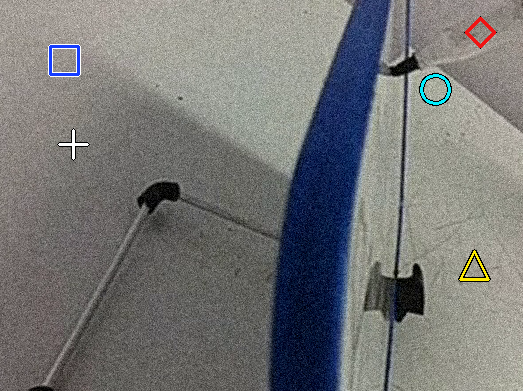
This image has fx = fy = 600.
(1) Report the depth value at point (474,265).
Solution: 439 millimeters
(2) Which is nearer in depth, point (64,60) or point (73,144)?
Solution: point (73,144)
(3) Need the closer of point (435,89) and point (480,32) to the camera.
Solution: point (480,32)
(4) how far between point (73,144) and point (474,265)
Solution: 301 millimeters
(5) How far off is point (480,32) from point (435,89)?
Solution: 565 millimeters
